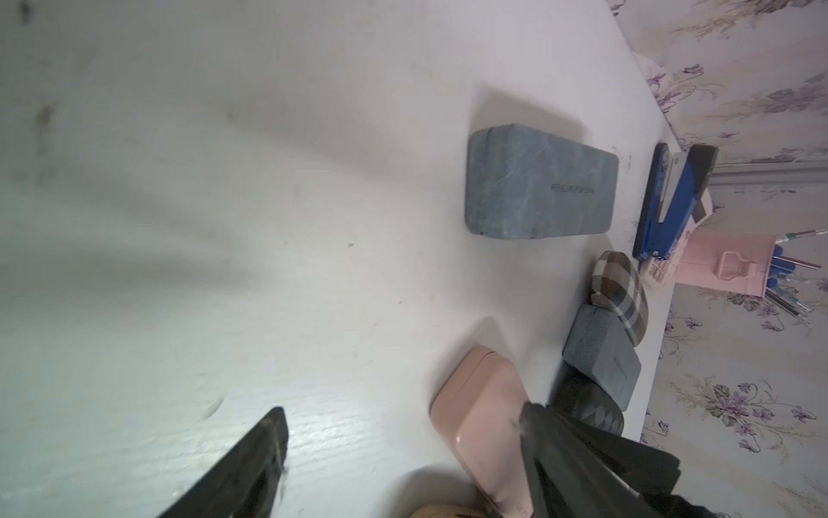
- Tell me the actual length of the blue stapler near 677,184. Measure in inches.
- Roughly 5.5 inches at its longest.
